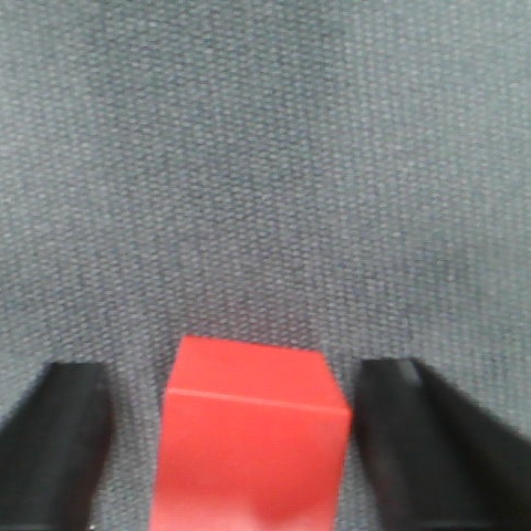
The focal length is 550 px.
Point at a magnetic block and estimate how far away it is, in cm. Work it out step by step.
Location: (256, 423)
Endpoints: (161, 432), (344, 453)
Size in the image = √((344 - 161)² + (453 - 432)²) = 184 px
Real size ≈ 3.2 cm
Distance from the camera = focal length × real size / size in the image = 550 × 3.2 / 184 = 9.6 cm
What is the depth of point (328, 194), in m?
0.121
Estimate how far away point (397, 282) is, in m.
0.124
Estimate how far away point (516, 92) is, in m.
0.119
